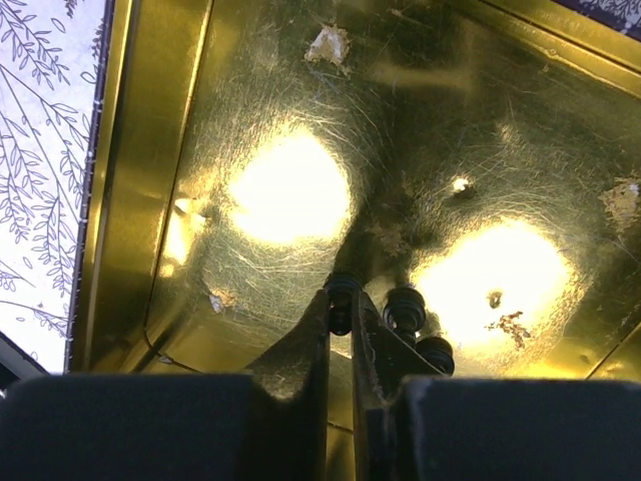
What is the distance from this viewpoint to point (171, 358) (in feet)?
0.635

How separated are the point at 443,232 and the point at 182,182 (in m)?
0.093

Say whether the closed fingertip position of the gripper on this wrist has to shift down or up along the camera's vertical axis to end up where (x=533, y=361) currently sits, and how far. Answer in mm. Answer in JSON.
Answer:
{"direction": "down", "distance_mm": 26}

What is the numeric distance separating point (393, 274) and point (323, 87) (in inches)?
2.68

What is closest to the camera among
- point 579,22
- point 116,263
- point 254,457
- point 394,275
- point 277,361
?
point 254,457

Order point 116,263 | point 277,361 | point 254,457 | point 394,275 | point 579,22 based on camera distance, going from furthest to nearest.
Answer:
point 394,275 → point 116,263 → point 579,22 → point 277,361 → point 254,457

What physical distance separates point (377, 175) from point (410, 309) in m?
0.050

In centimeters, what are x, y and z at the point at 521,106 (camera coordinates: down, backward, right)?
(-3.9, -12.4, 5.9)

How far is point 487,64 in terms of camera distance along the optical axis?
122mm

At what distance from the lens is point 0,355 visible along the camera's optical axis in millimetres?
222

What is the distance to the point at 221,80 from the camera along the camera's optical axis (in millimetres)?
138

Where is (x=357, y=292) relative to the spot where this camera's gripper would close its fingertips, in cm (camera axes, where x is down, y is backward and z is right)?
(-0.3, 0.9, 0.4)

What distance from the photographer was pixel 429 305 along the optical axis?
159 millimetres

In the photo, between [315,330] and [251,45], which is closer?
[315,330]

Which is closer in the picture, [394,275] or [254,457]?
[254,457]

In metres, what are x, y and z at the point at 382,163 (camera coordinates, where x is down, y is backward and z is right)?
(-0.025, -0.140, 0.020)

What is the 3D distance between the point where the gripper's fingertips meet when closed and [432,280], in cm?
3.3

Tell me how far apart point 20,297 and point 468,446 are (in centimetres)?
22.2

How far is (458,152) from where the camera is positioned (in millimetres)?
133

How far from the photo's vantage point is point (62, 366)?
213 mm

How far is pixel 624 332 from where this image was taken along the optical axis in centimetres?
14.8

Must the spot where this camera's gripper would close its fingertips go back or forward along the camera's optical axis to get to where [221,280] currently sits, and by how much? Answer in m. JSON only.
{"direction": "forward", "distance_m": 0.023}

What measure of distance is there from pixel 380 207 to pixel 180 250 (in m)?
0.078

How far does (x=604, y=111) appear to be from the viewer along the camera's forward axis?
0.120 metres

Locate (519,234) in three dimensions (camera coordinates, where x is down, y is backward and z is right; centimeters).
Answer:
(-0.2, -14.1, 6.6)

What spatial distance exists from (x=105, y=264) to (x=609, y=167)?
0.152 metres

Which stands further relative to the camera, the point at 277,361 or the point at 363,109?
the point at 363,109
